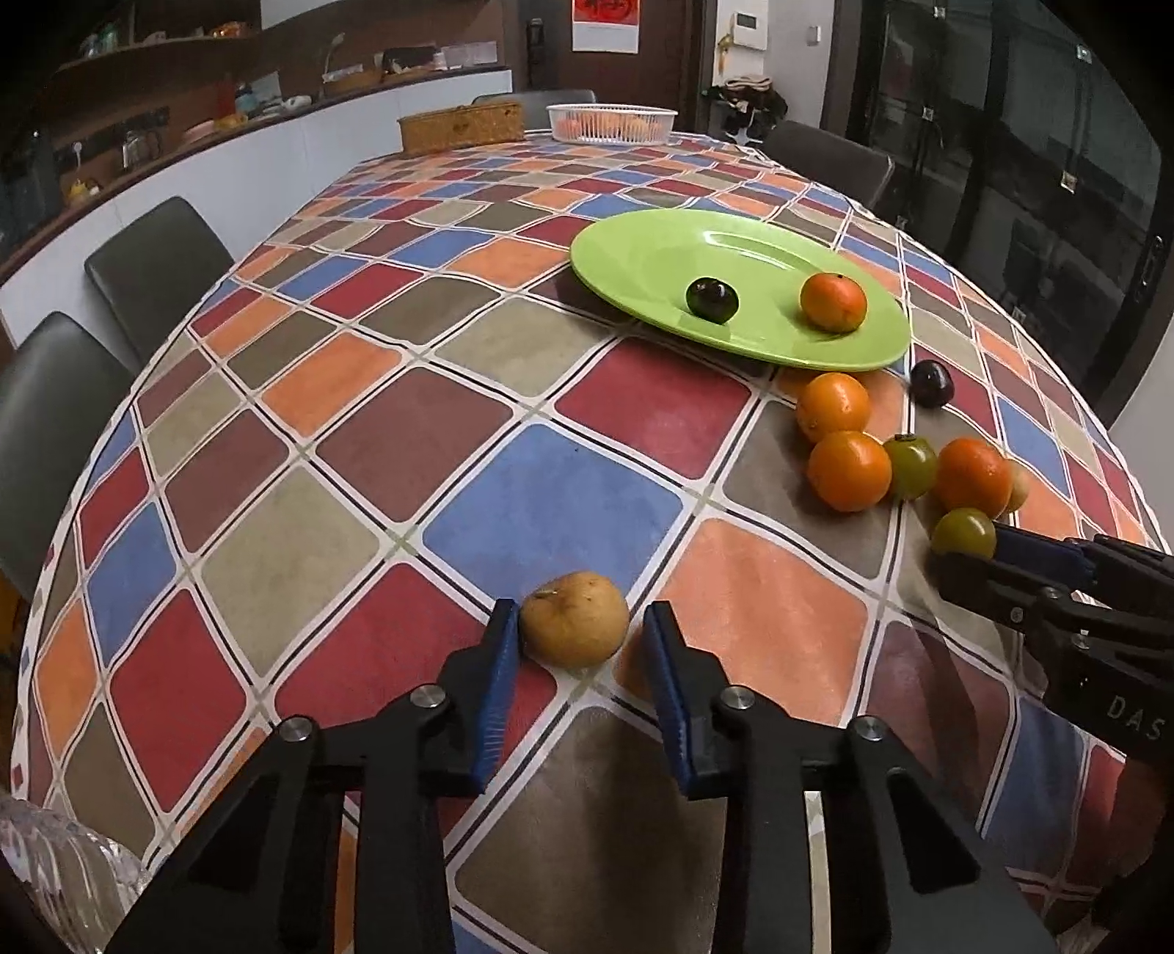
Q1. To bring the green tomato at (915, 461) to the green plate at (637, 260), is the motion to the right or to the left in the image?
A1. left

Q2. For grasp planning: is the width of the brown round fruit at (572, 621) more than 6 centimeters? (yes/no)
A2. no

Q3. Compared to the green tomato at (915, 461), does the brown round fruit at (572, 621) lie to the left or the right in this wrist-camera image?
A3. left

